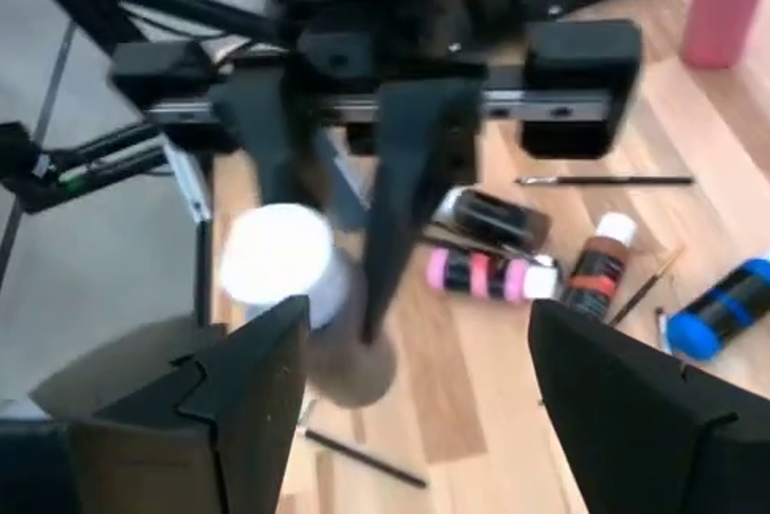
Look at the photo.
Looking from the camera, where would a wedge on the small pale-blue-capped paint bottle at <751, 290> stop it from drifting sideways into the cap at <618, 228>, left or right?
Answer:
left
Reading the photo right to left like a line of Arabic text, do you come to the small pale-blue-capped paint bottle at <751, 290> before or after the photo's centre?
Answer:
before
Using clock directions with 12 straight ahead, is the cap at <618, 228> nearer 3 o'clock or 9 o'clock for someone in front of the camera facing it?
Answer:
9 o'clock
